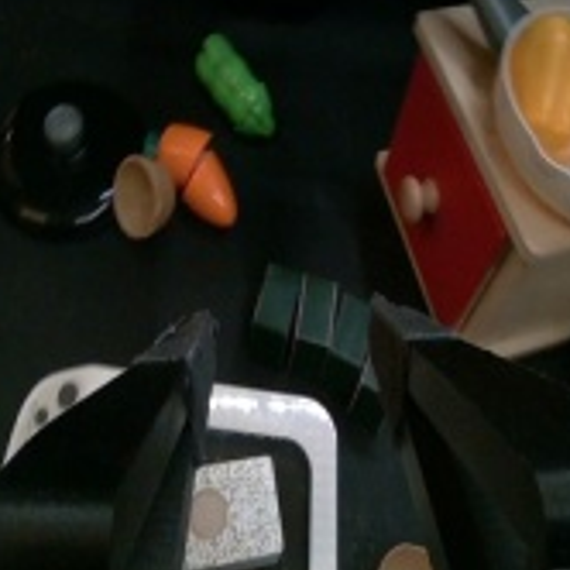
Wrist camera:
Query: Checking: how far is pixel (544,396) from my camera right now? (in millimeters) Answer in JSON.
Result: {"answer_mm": 91}
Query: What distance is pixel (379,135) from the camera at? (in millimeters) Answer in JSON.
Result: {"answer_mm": 457}
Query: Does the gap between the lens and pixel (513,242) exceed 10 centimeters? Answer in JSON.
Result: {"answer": true}
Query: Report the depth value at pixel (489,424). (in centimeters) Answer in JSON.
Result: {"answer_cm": 8.5}
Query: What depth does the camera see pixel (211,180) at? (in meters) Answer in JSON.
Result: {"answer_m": 0.379}
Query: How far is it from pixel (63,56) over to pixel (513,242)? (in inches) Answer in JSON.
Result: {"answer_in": 14.5}
